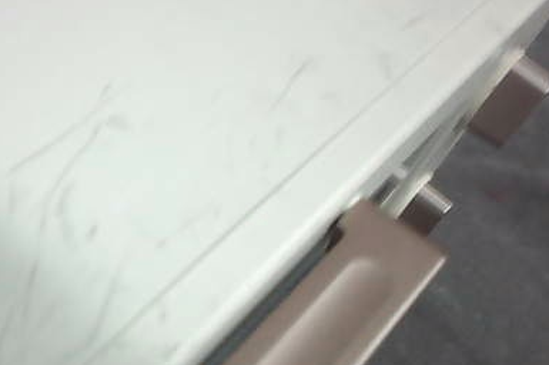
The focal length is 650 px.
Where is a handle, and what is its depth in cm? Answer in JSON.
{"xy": [342, 330], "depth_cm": 14.7}
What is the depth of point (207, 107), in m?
0.156
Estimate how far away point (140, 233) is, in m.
0.136
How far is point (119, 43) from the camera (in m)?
0.162
